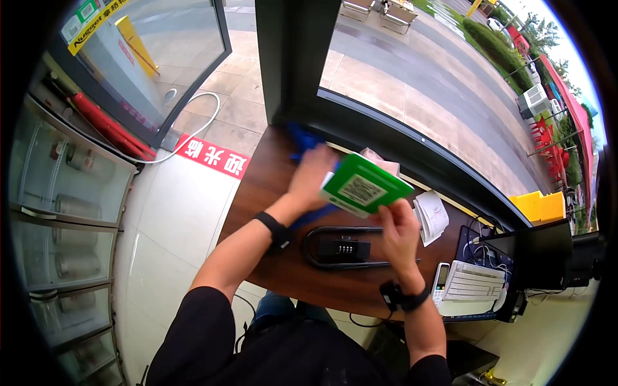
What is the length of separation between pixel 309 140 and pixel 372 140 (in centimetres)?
16.3

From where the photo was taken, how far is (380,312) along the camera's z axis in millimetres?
417

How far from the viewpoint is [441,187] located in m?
0.495

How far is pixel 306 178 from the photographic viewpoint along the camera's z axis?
43.8 cm

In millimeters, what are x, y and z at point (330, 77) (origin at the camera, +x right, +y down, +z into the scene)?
(201, -1154, 1703)

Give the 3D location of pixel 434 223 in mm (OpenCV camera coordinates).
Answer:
(360, 83, 488)

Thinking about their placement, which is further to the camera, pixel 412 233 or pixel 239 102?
pixel 239 102

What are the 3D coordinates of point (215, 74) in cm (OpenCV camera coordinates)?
(-94.2, -119.8, 154.9)

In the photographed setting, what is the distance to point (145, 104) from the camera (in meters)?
1.186

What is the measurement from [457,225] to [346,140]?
0.469m

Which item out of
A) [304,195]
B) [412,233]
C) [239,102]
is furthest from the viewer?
[239,102]

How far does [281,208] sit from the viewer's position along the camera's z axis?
1.269 ft

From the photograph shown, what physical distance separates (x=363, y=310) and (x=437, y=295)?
0.254 meters

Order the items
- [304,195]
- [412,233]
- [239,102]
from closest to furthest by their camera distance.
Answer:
1. [412,233]
2. [304,195]
3. [239,102]

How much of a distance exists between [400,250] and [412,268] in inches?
1.90

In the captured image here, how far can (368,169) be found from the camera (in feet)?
0.893

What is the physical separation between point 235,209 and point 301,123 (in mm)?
264

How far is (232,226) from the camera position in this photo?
43.7cm

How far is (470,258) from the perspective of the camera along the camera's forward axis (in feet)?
1.627

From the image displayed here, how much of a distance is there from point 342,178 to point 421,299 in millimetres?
269

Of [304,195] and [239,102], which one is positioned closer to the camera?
[304,195]

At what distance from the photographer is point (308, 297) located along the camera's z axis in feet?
1.371
